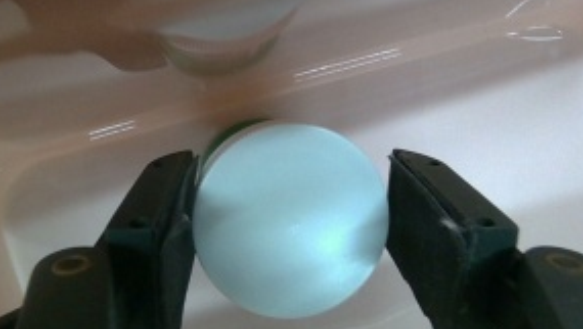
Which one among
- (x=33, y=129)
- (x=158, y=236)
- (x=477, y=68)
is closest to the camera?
(x=158, y=236)

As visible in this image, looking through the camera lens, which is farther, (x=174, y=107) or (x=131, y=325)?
(x=174, y=107)

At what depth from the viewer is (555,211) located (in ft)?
0.542

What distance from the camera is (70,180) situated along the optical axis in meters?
0.130

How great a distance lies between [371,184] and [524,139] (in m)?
0.093

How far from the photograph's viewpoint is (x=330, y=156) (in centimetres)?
9.0

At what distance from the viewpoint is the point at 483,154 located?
0.157 meters

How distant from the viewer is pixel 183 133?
0.446 feet

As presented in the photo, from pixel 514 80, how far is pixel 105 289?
14.7 centimetres

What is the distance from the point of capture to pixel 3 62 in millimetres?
122

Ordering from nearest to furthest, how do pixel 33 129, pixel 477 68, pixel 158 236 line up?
pixel 158 236 → pixel 33 129 → pixel 477 68

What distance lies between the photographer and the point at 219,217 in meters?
0.088

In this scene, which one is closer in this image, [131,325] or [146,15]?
[131,325]

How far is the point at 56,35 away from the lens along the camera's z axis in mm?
124

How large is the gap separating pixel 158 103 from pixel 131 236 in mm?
72

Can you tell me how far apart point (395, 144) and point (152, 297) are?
101mm

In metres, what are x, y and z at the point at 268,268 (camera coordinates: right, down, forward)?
(-0.005, 0.021, 0.089)

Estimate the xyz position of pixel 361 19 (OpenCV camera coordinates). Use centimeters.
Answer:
(2.2, -4.6, 14.2)

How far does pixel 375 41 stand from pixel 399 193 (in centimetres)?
6.6

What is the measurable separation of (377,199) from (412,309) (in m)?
0.082

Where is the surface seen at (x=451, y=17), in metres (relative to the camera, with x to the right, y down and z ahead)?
(0.051, -0.048, 0.148)

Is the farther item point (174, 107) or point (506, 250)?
point (174, 107)

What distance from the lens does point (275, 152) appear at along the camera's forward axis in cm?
8.9
